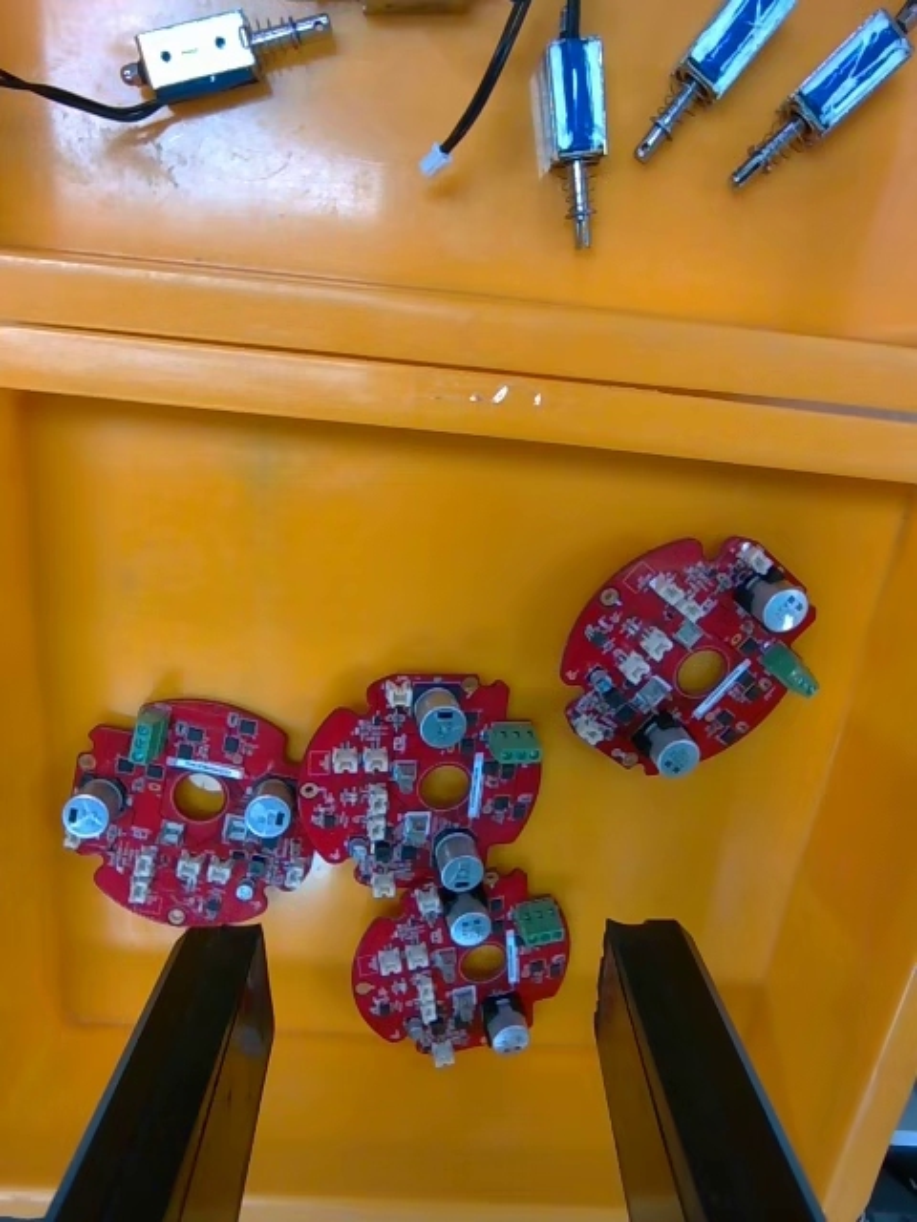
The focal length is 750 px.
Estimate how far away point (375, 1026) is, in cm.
30.8
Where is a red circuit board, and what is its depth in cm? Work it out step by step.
Position in the image: (629, 652)
Edges: (603, 752), (764, 551)
Apparent size = √((764 - 603)² + (752 - 551)²) = 258 px
Real size ≈ 9.1 cm
Distance = focal length × real size / apparent size = 750 × 9.1 / 258 = 26.5 cm
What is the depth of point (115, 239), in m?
0.226
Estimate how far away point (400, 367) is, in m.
0.179
